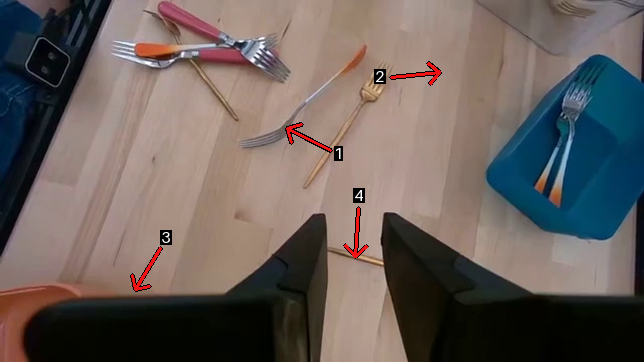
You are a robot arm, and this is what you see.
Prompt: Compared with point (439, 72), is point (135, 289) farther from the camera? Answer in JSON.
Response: {"result": false}

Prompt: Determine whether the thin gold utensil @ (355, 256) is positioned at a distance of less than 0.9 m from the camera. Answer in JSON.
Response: {"result": true}

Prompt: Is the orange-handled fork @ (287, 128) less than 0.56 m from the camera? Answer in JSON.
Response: {"result": true}

